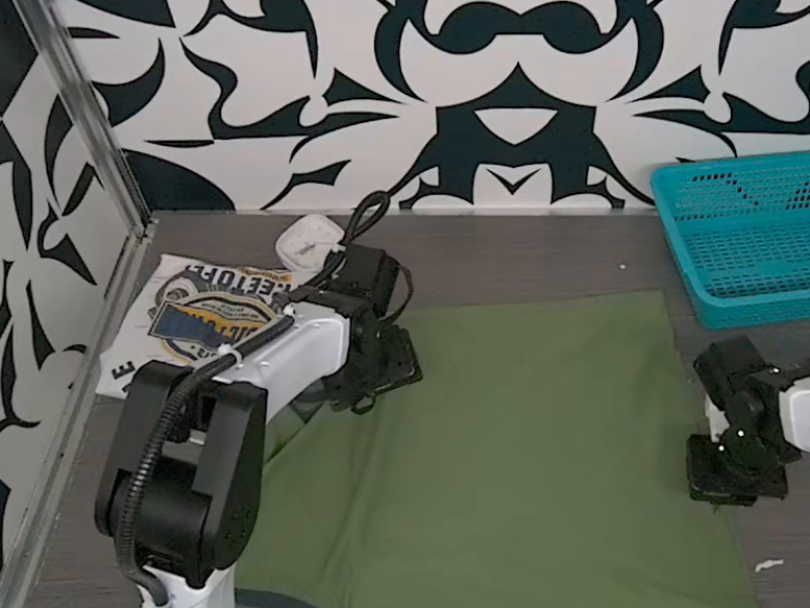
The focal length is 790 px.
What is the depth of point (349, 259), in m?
0.82
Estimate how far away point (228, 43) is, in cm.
105.4
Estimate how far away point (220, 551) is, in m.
0.53
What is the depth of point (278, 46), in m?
1.06
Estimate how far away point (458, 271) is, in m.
1.24
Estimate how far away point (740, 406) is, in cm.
71.5
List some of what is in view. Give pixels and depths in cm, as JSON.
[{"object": "green tank top", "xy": [542, 489], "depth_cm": 94.5}]
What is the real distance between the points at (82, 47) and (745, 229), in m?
0.98
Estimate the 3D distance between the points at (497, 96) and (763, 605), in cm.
72.6
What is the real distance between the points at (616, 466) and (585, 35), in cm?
56.1
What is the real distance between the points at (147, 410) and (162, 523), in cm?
7.5
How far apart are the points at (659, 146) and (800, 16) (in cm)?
26.0
